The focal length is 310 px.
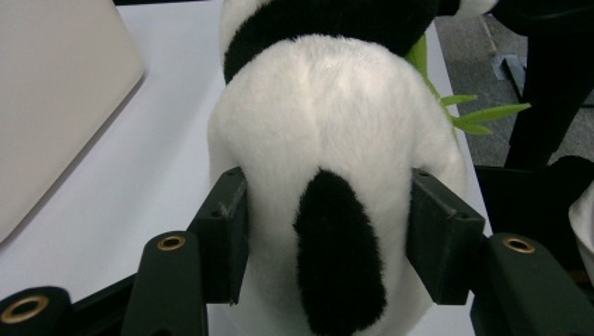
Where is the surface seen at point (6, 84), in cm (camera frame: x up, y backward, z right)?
(5.6, -20.4, -19.7)

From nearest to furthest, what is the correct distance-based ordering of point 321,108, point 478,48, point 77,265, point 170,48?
point 321,108 → point 77,265 → point 170,48 → point 478,48

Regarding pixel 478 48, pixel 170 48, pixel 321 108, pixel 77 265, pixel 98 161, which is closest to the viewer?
pixel 321 108

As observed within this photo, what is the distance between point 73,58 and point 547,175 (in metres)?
0.47

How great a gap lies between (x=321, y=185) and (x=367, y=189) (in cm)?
1.3

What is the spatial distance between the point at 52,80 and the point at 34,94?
0.02m

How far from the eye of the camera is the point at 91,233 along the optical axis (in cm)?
22.5

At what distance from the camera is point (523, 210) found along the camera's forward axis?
30.6 cm

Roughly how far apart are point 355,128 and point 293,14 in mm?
74

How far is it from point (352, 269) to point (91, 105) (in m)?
0.28

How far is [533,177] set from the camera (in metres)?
0.45

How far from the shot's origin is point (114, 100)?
0.961 feet

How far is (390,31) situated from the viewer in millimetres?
115

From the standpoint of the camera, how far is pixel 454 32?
4.992 ft

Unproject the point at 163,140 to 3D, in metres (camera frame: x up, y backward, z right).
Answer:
(0.025, -0.275, -0.122)

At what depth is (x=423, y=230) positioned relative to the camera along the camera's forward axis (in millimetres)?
81

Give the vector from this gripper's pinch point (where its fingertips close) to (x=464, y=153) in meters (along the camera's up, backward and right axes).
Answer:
(0.019, -0.117, 0.117)

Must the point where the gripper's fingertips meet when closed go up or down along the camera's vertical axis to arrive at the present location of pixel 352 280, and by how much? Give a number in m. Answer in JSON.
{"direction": "down", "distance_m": 0.024}

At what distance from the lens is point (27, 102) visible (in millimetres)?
218

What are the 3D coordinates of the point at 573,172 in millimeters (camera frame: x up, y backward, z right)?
(-5, -317, 290)

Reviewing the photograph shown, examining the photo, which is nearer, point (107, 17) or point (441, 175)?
point (441, 175)

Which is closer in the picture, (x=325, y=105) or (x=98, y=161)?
(x=325, y=105)

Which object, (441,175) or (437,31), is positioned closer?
(441,175)

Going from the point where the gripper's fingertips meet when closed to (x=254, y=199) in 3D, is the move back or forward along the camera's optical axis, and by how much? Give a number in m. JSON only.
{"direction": "back", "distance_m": 0.022}

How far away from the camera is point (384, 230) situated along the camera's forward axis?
0.09 m

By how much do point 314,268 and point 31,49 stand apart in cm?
26.0

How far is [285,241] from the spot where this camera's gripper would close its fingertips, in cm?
3.2
